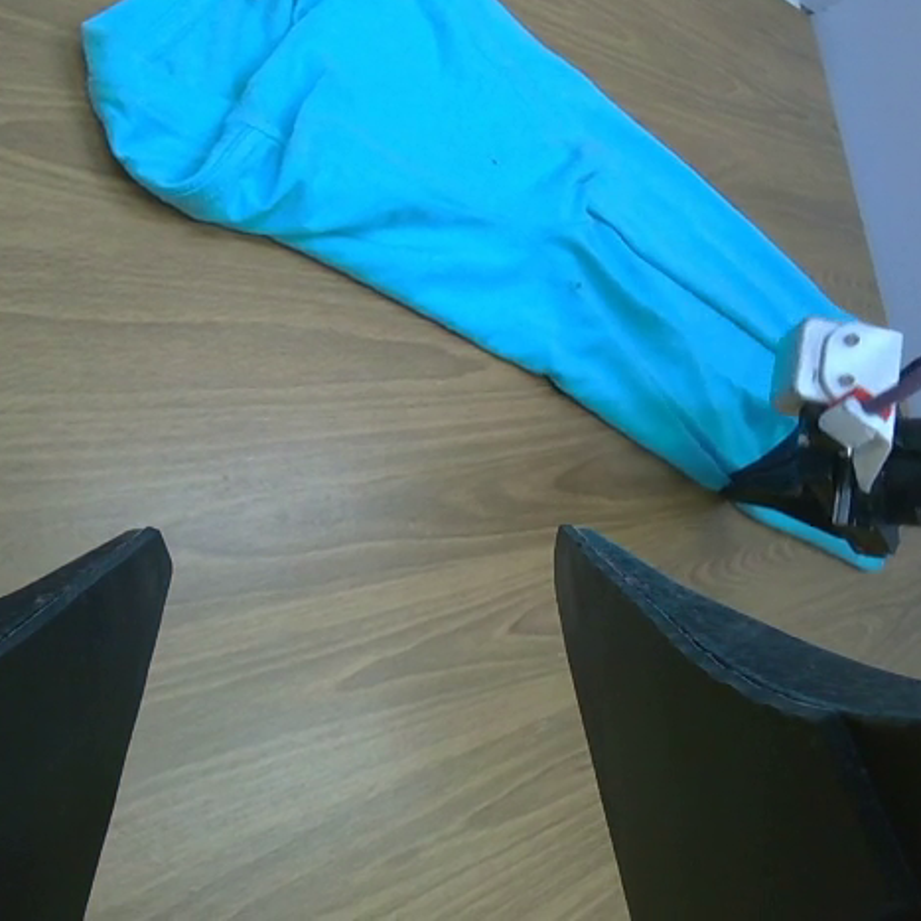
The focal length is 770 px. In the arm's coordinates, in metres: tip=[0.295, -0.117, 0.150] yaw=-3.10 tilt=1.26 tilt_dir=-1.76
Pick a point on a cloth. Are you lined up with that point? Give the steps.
Cloth: pixel (377, 123)
Going straight down, the gripper lands at: (128, 609)
Offset right in the image ≈ 0.085 m
Offset up in the image ≈ 0.225 m
Image right, in the arm's axes = (cos(yaw), sin(yaw)) = (cos(-3.10), sin(-3.10)) = (-0.999, -0.042)
Image up, in the arm's axes = (-sin(yaw), cos(yaw)) = (0.042, -0.999)
Move = offset right * image right + offset up * image up = 0.085 * (-0.999, -0.042) + 0.225 * (0.042, -0.999) = (-0.075, -0.228) m
New position = tip + move = (0.295, -0.117) + (-0.075, -0.228) = (0.220, -0.345) m
Length of the move = sqrt((-0.075)^2 + (-0.228)^2) = 0.240 m
Lined up (within 0.02 m)? 0.240 >= 0.02, so no
